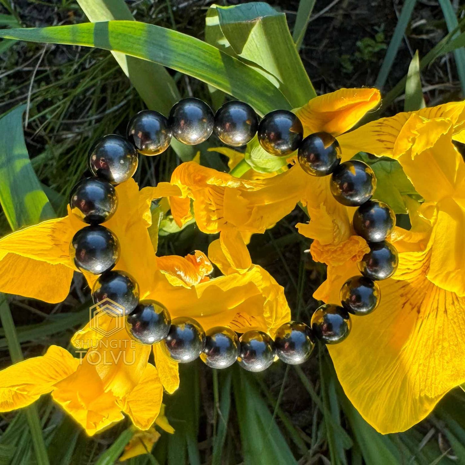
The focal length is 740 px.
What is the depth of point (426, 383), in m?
0.175
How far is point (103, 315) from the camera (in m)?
0.162
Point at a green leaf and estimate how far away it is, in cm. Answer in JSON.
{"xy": [261, 45], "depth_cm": 18.8}
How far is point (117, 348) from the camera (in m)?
0.164
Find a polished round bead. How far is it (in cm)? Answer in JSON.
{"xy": [94, 249], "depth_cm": 15.6}
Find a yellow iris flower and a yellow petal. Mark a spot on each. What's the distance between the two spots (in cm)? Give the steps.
Yellow iris flower: pixel (268, 192), depth ≈ 16.8 cm
Yellow petal: pixel (229, 302), depth ≈ 16.7 cm
Difference in the image plane ≈ 2.6 cm
Depth difference = 16.8 − 16.7 = 0.1 cm
Distance = √(difference in the image plane² + depth difference²) = √(2.6² + 0.1²) = 2.6 cm
